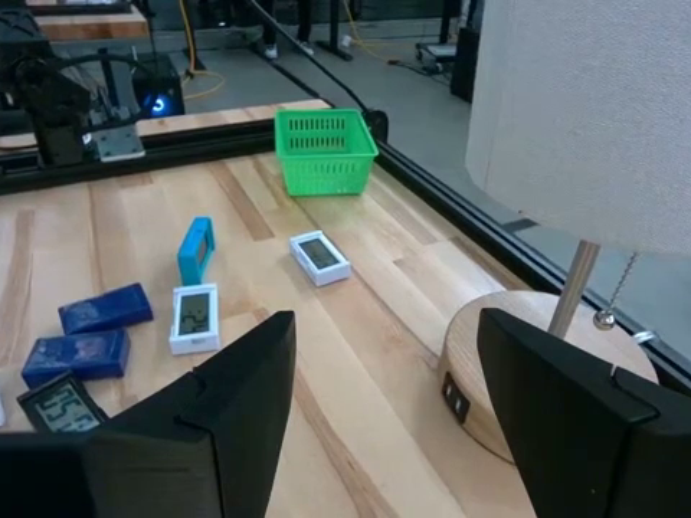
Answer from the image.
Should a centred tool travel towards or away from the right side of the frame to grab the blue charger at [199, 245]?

away from

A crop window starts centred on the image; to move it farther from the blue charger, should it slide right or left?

right

